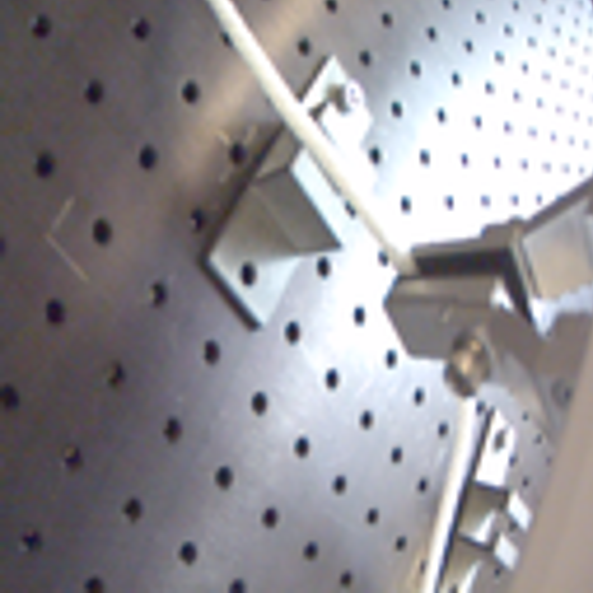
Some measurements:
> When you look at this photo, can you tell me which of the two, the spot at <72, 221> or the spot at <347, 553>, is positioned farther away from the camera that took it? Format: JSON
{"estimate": "spot at <347, 553>"}
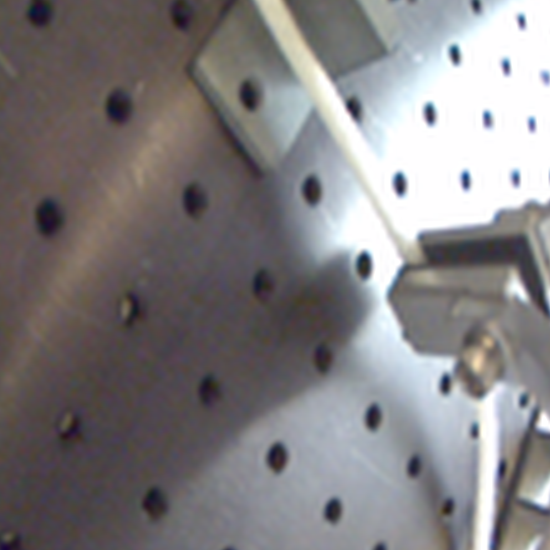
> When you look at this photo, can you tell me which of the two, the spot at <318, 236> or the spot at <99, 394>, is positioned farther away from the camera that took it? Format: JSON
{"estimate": "spot at <318, 236>"}
